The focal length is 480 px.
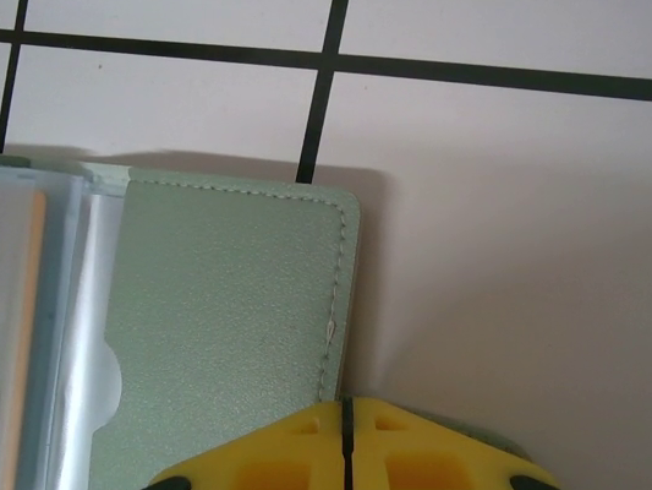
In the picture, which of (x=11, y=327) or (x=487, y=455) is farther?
(x=11, y=327)

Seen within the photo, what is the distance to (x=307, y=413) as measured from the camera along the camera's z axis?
8.3cm

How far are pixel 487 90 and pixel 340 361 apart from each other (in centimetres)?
6.1

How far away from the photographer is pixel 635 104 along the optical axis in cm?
8.4

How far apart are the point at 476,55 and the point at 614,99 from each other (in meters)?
0.027

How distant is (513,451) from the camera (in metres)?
0.090

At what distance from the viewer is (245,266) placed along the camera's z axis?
0.345ft

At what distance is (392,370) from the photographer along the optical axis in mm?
99

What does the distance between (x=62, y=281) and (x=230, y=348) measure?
0.049m

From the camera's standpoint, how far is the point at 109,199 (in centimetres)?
11.9

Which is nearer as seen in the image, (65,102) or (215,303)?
(215,303)

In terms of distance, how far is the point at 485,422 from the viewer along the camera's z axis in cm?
9.2

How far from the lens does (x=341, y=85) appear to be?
0.105 m

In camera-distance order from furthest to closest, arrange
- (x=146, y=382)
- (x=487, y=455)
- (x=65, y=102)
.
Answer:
(x=65, y=102), (x=146, y=382), (x=487, y=455)

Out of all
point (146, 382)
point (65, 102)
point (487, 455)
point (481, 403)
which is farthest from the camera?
point (65, 102)

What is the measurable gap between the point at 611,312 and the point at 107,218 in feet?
0.364

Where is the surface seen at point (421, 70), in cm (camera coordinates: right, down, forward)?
(2.0, -3.6, 9.9)

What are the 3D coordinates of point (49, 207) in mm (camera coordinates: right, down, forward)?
(-70, -9, 123)

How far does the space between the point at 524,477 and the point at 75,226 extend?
111 millimetres

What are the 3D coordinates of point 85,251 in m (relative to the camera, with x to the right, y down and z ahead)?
(-0.059, 0.002, 0.119)

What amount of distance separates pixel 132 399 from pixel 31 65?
0.327 feet

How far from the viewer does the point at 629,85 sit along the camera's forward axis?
3.33 inches

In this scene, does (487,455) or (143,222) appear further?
(143,222)
